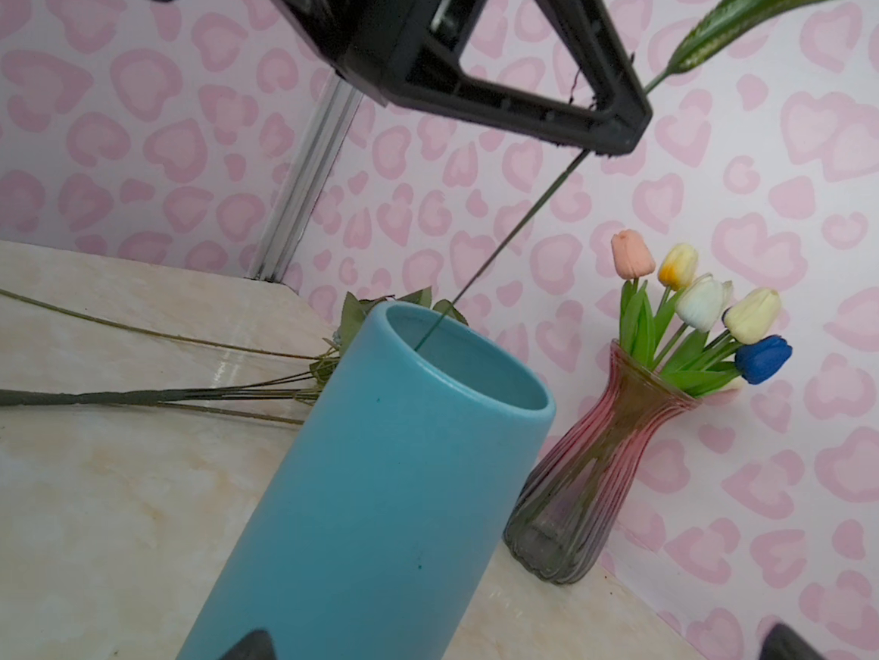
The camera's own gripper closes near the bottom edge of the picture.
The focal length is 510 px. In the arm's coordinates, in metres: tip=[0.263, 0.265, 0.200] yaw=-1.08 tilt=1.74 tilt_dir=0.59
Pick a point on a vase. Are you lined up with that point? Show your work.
Vase: at (577, 486)
Where the gripper would land if it went straight down: below the picture
Gap right in the picture ≈ 0.133 m
Gap up in the picture ≈ 0.367 m
Picture right, in the arm's axes = (cos(yaw), sin(yaw)) = (cos(-1.08), sin(-1.08)) = (0.471, -0.882)
Picture up, in the arm's axes = (-sin(yaw), cos(yaw)) = (0.882, 0.471)
Move = gap right × picture right + gap up × picture up = 0.133 × (0.471, -0.882) + 0.367 × (0.882, 0.471) = (0.386, 0.056) m
New position = tip + move = (0.263, 0.265) + (0.386, 0.056) = (0.649, 0.321) m
Length of the move = √(0.386² + 0.056²) = 0.390 m
Lined up (within 0.02 m)? 0.390 ≥ 0.02, so no
